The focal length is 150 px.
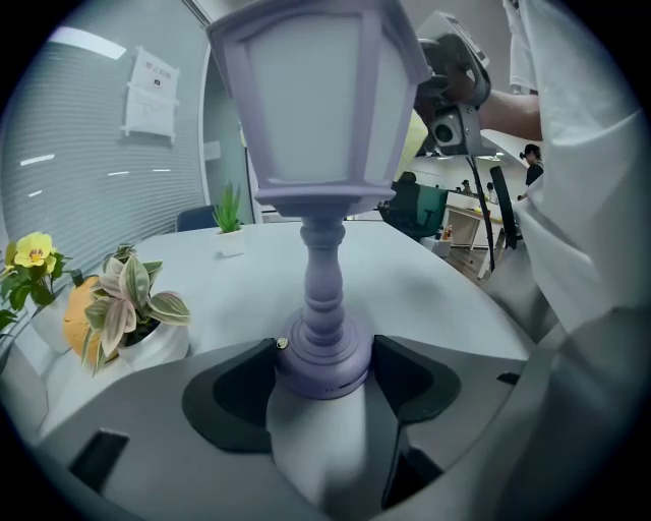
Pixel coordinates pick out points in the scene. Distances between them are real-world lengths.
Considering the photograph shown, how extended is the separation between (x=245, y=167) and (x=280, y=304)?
2.057 m

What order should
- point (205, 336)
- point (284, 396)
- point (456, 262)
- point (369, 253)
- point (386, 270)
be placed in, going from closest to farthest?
1. point (284, 396)
2. point (205, 336)
3. point (386, 270)
4. point (369, 253)
5. point (456, 262)

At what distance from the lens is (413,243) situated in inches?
13.06

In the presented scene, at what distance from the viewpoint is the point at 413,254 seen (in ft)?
0.901

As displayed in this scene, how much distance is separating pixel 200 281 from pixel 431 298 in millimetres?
316

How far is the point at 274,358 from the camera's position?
0.308ft

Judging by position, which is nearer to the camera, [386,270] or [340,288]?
[340,288]

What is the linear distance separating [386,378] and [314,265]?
74 millimetres

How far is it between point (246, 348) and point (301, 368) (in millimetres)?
33

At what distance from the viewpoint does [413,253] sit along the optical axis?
28.0cm

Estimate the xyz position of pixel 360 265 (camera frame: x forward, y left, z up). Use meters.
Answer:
(0.239, -0.056, -0.005)

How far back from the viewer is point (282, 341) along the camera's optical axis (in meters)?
0.093

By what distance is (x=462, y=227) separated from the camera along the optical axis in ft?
6.920

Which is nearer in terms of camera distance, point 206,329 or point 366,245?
point 206,329

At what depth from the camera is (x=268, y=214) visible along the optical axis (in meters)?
2.421

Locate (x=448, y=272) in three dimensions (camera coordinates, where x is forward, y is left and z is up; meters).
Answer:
(0.216, -0.205, -0.017)

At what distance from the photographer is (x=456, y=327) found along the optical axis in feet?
0.395

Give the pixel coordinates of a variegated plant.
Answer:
(127, 305)
